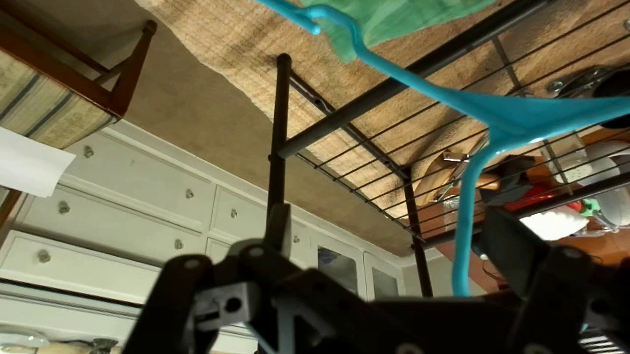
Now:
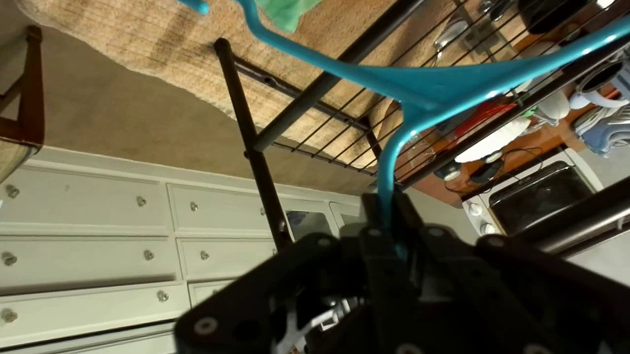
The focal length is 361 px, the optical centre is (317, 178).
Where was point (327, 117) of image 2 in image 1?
[368, 154]
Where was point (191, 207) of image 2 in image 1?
[231, 213]
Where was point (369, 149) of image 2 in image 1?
[404, 202]
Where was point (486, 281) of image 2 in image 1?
on the gripper
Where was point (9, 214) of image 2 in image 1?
[77, 169]
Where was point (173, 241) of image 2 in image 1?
[204, 239]
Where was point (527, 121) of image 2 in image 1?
[585, 220]
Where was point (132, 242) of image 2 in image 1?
[169, 228]
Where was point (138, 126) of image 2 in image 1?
[208, 126]
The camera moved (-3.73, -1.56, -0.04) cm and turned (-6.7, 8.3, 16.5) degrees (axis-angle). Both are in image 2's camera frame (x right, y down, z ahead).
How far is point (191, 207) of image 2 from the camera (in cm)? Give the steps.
Match in image 1: (231, 213)
Lens distortion: small
With the camera's turn undone = (231, 213) rotated by (6.7, -8.3, -16.5) degrees = (183, 203)
Parallax in x = 183 - 191 = -8 px, too small to triangulate
Estimated depth ≈ 177.2 cm
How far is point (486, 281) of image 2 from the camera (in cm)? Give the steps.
Match in image 1: it moves with the camera, so can't triangulate
Estimated depth ≈ 9.3 cm
